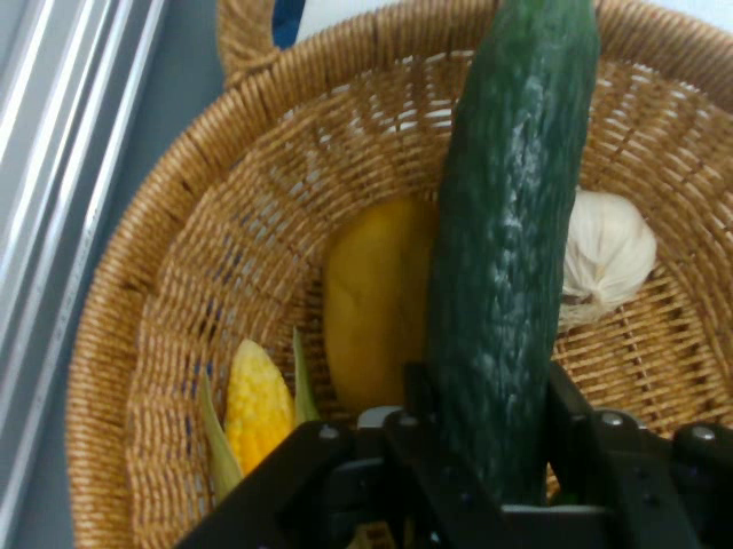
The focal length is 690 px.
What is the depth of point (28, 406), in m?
0.315
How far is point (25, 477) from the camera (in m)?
0.318
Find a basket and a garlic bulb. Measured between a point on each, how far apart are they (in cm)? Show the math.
Basket: pixel (329, 126), depth ≈ 26.8 cm
Garlic bulb: pixel (612, 243), depth ≈ 24.7 cm
Difference across the image ≈ 11.1 cm
Depth difference = 26.8 − 24.7 = 2.1 cm
Distance = √(difference across the image² + depth difference²) = √(11.1² + 2.1²) = 11.3 cm
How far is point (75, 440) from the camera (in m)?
0.226
